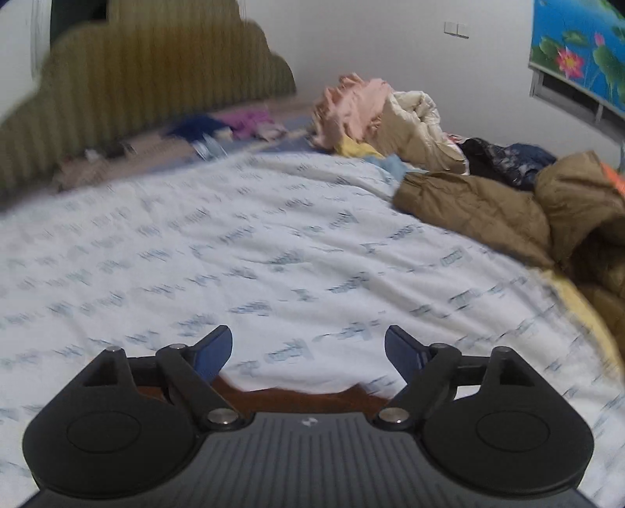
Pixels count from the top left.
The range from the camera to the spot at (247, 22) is 127.5 cm.
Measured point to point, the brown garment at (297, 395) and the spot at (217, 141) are 86.2 cm apart.
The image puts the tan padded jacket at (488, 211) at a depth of 40.3 cm.
